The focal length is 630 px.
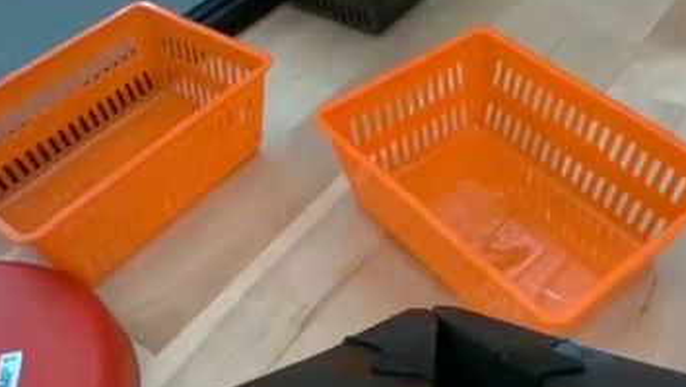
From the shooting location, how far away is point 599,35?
1.379ft

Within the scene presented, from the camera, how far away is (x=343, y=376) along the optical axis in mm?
62

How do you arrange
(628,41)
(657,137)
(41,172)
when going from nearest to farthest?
(657,137) → (41,172) → (628,41)

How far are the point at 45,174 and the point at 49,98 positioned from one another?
0.041 meters

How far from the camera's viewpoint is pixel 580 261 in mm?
292

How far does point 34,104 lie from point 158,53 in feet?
0.249

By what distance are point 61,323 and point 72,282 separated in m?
0.023

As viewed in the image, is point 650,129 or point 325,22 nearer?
point 650,129

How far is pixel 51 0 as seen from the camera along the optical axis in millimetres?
2155

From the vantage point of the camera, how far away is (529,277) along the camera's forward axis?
0.290m

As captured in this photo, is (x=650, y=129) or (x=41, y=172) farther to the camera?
(x=41, y=172)

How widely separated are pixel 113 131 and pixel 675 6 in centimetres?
38.3

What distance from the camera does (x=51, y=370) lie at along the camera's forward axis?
24.7 centimetres

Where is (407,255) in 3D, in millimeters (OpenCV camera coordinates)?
(32, 31, 307)

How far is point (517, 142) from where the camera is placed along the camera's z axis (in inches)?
13.38

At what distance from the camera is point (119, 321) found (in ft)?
0.960

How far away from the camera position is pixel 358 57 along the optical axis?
1.383 feet

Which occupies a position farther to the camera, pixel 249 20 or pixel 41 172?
pixel 249 20

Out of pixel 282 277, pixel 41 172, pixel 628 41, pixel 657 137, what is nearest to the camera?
pixel 657 137

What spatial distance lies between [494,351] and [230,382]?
0.214 m

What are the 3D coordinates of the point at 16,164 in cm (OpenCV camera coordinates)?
(-17.2, -1.5, 34.0)

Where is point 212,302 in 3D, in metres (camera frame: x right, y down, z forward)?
(-0.061, 0.052, 0.296)

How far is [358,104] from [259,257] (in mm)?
89
